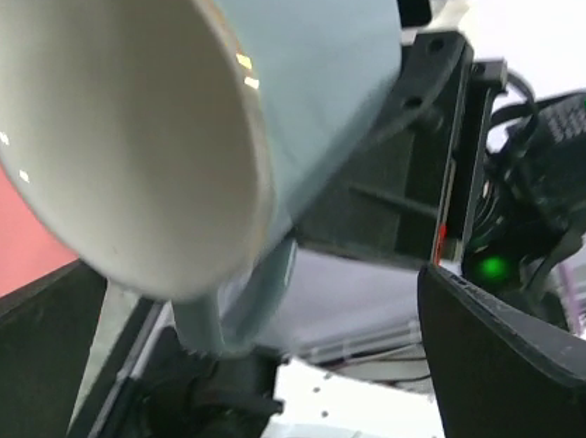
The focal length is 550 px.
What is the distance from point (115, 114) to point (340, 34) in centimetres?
5.5

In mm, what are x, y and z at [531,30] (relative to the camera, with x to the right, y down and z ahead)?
(253, -200, 580)

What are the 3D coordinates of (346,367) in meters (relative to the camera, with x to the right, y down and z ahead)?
(0.081, 0.224, 0.840)

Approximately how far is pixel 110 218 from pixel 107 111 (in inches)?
0.92

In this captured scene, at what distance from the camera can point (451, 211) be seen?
0.768 feet

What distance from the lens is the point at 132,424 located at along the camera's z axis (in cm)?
52.2

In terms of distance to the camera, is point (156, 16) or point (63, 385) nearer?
point (156, 16)

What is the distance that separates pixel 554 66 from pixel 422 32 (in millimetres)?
445

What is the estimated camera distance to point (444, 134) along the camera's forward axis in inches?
8.84

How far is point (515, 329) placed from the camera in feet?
0.318

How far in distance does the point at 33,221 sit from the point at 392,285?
493mm

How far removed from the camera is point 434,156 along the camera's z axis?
0.736ft

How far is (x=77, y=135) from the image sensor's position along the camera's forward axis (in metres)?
0.116

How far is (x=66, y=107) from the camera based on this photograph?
0.114 meters

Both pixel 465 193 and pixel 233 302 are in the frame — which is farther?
pixel 465 193

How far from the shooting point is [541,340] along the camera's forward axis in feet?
0.302

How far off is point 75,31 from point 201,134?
0.106ft

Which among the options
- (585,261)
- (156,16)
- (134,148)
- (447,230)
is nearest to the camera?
(156,16)

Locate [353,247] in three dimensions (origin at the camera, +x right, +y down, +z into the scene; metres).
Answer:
(0.021, 0.010, 0.197)

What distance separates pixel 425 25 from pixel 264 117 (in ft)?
0.653

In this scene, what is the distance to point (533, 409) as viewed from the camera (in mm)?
80

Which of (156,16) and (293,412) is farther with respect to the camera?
(293,412)

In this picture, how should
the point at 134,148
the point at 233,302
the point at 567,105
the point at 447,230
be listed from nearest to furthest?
1. the point at 134,148
2. the point at 233,302
3. the point at 447,230
4. the point at 567,105
